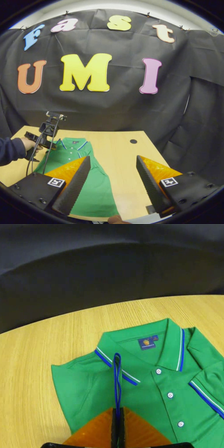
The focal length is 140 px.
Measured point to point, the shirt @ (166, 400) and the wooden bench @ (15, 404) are twenty-six centimetres apart.
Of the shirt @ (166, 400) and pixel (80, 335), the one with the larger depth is pixel (80, 335).
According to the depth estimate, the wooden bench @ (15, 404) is nineteen centimetres from the camera.
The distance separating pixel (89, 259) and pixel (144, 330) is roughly twenty centimetres.
